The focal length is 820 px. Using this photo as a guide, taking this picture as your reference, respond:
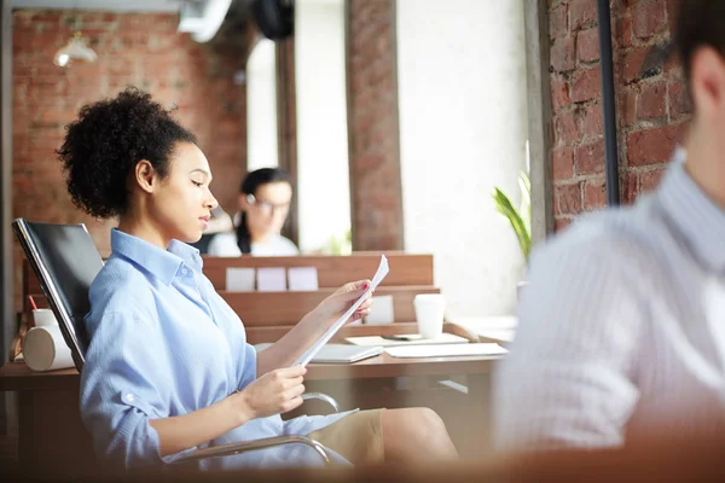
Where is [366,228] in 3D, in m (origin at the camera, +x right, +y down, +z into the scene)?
(0.02, -0.06, 3.73)

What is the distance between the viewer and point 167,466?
125 centimetres

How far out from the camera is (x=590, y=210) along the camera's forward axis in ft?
5.97

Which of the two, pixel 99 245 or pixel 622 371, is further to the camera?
pixel 99 245

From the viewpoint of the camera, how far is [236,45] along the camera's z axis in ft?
23.1

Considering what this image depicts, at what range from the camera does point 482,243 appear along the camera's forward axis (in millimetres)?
3148

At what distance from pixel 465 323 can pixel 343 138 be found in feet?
9.36

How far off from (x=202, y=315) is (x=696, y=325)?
97cm

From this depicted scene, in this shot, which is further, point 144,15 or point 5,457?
point 144,15

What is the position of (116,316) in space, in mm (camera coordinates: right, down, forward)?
(-375, 115, 1251)

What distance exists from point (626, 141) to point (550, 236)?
356 mm

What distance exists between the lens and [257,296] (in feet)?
8.09

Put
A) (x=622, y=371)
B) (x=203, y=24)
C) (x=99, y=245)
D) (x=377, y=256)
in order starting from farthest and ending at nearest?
1. (x=99, y=245)
2. (x=203, y=24)
3. (x=377, y=256)
4. (x=622, y=371)

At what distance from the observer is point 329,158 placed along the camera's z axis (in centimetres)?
539

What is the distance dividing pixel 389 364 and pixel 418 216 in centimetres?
148

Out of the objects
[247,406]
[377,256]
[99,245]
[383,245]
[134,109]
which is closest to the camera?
[247,406]

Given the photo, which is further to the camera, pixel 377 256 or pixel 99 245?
pixel 99 245

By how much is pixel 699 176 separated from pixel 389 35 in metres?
2.74

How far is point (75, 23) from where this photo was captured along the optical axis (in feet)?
21.7

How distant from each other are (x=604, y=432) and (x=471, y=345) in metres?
1.41

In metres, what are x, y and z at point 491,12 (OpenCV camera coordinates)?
(0.49, -0.87, 3.12)

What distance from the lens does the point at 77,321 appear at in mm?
1554

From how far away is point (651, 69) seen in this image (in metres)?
1.59
